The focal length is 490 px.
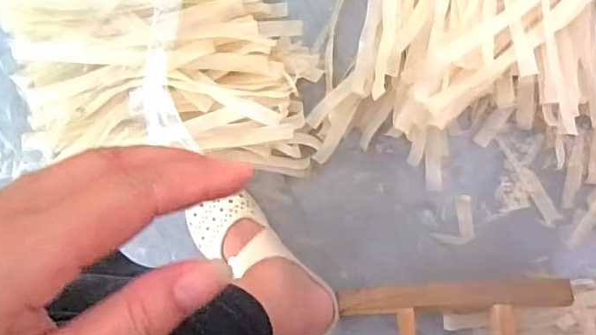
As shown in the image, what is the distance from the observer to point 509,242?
0.593 m

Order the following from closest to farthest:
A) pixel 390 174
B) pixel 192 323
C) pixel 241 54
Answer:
pixel 192 323
pixel 241 54
pixel 390 174

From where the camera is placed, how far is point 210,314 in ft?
1.277

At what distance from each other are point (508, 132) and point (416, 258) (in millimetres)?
189

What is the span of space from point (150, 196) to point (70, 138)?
0.465 metres

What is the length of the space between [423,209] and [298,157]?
168mm

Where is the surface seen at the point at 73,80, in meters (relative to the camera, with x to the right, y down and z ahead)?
(-0.261, -0.102, 0.581)

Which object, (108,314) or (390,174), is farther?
(390,174)

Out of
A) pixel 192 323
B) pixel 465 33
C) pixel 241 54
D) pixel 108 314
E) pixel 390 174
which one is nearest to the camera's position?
pixel 108 314

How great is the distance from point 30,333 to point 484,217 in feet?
1.787

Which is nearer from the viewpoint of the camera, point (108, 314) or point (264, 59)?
point (108, 314)

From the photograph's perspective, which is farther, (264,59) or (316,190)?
(316,190)

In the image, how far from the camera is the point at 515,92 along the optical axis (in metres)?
0.551

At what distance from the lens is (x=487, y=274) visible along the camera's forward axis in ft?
1.950

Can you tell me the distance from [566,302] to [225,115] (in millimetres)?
447

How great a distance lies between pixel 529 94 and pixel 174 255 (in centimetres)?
48.1

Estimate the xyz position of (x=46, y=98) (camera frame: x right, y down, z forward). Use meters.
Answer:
(-0.287, -0.080, 0.572)

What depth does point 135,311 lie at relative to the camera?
0.158 meters

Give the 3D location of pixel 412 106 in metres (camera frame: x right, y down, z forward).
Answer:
(0.123, -0.066, 0.519)

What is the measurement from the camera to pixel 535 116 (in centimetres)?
57.5

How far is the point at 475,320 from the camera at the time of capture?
0.604 m

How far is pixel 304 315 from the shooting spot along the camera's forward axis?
54.5 centimetres

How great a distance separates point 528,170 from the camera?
587mm
